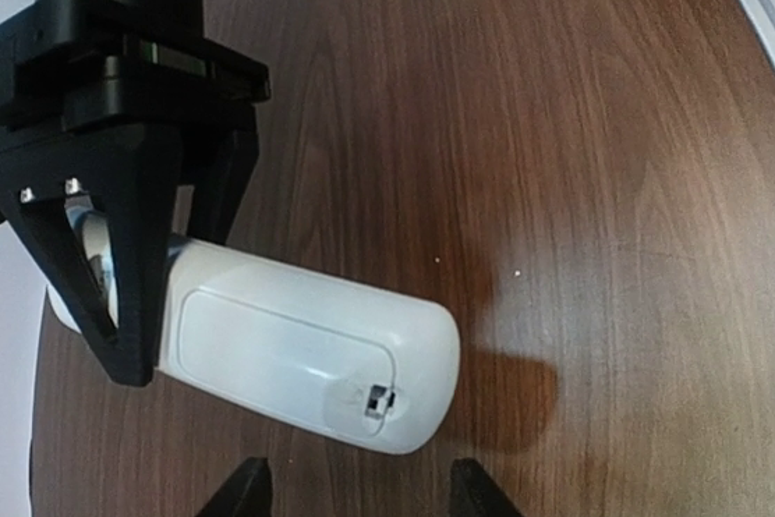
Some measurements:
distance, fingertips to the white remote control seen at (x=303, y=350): 3.6 cm
